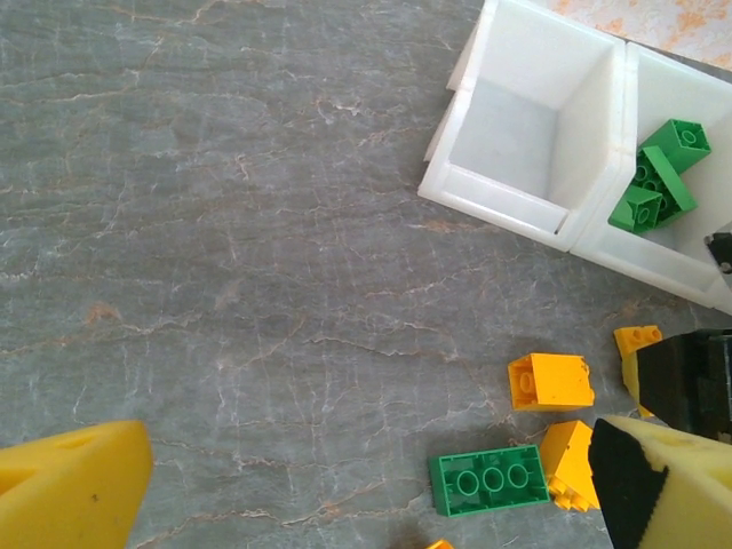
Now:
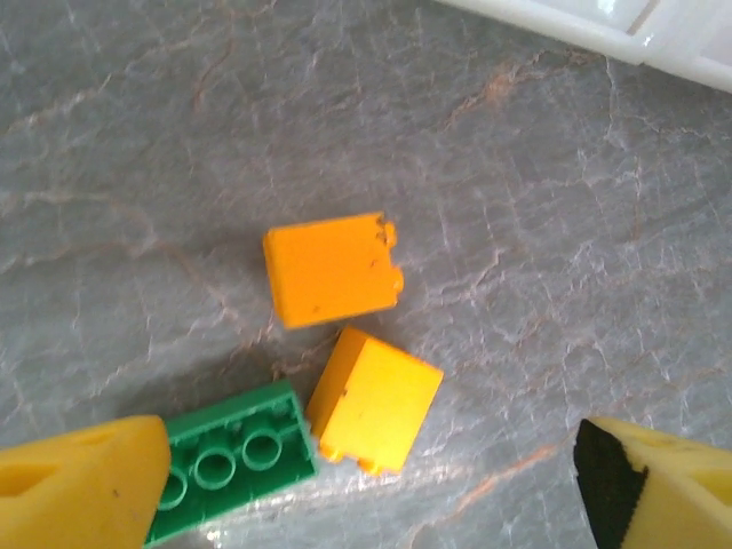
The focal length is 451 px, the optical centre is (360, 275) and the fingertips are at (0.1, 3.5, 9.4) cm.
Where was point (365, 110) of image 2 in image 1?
[558, 311]
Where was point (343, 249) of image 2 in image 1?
[565, 370]
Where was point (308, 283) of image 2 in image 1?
[548, 382]
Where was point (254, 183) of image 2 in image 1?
[505, 337]
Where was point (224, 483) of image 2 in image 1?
[497, 490]
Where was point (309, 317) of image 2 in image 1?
[549, 401]
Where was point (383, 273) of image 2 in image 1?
[585, 387]
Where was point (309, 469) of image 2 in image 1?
[543, 494]
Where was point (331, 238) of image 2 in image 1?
[559, 363]
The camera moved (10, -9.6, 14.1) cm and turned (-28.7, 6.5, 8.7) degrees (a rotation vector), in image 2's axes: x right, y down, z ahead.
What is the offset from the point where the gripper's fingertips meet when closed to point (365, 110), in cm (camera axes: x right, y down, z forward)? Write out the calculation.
In image 1: (558, 311)
Lens distortion: small
With the camera's turn undone = (558, 311) rotated by (28.7, -6.5, -8.7) degrees = (502, 47)
Disparity in x = 502 - 365 = 137 px
Pixels from centre = 502 - 360 = 142 px
Depth = (focal length * move right - pixels from centre * move ahead) / disparity = (451 * 10 - 142 * 14.1) / 137 = (4510 - 2002.2) / 137 = 2507.8 / 137 = 18.3 cm
Right of the camera = (x - centre x) * depth / focal length = (365 - 360) * 18.3 / 451 = 0.2 cm
Down from the camera = (y - centre y) * depth / focal length = (110 - 275) * 18.3 / 451 = -6.7 cm
Offset = (right, down, depth) - fingertips = (0.2, -6.7, 18.3) - (0.1, 3.5, 9.4) = (0.1, -10.2, 8.9) cm
Between the fingers? no
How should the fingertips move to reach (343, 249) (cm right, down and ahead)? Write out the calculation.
In image 1: (565, 370)
Lens distortion: small
With the camera's turn undone = (565, 370) rotated by (28.7, -6.5, -8.7) degrees = (506, 111)
Disparity in x = 506 - 343 = 163 px
Pixels from centre = 506 - 360 = 146 px
Depth = (focal length * move right - pixels from centre * move ahead) / disparity = (451 * 10 - 146 * 14.1) / 163 = (4510 - 2058.6) / 163 = 2451.4 / 163 = 15.0 cm
Right of the camera = (x - centre x) * depth / focal length = (343 - 360) * 15.0 / 451 = -0.6 cm
Down from the camera = (y - centre y) * depth / focal length = (249 - 275) * 15.0 / 451 = -0.9 cm
Offset = (right, down, depth) - fingertips = (-0.6, -0.9, 15.0) - (0.1, 3.5, 9.4) = (-0.7, -4.4, 5.6) cm
Between the fingers? no
